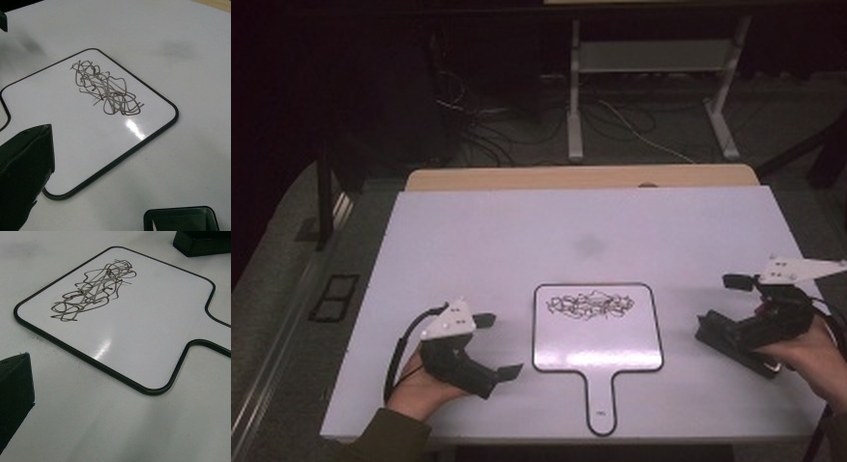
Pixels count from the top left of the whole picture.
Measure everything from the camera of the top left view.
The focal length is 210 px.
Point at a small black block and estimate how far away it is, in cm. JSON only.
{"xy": [180, 219], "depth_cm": 14.2}
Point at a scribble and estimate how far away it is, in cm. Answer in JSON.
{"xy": [106, 88], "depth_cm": 27.3}
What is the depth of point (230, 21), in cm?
36.7
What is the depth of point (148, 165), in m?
0.201
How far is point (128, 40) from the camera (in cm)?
36.1
